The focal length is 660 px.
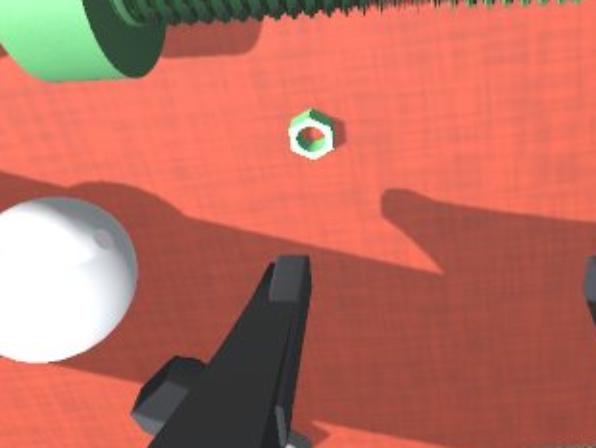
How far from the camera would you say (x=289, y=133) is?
157mm

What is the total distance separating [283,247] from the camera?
0.179 meters

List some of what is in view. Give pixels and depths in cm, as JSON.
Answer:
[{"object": "bulb", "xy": [35, 287], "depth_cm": 15.0}, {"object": "nut", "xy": [306, 145], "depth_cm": 15.5}]

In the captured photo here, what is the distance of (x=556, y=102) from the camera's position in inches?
5.61

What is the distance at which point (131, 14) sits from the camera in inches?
4.62

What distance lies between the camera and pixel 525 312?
0.596ft

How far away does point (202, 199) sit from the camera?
0.566 feet
